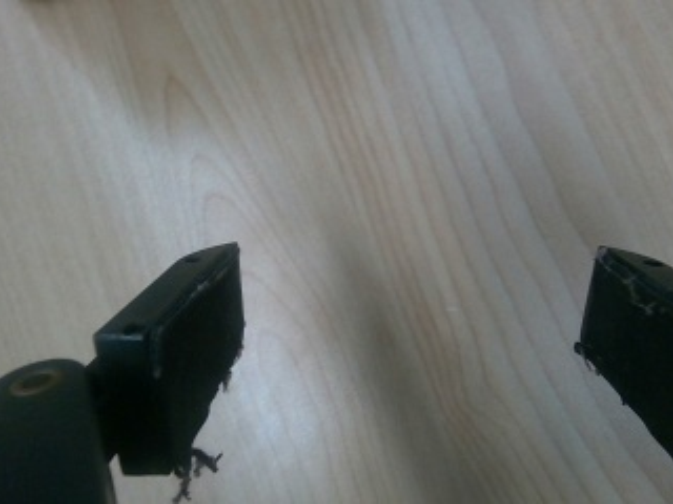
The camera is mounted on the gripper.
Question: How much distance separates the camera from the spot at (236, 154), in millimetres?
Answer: 163 millimetres.

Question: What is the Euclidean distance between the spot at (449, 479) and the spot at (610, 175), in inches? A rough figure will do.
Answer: 5 inches.

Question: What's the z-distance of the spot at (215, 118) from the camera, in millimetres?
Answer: 165 millimetres.

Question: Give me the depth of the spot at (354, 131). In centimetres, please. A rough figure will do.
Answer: 16 centimetres.

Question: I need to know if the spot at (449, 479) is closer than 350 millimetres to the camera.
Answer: Yes.

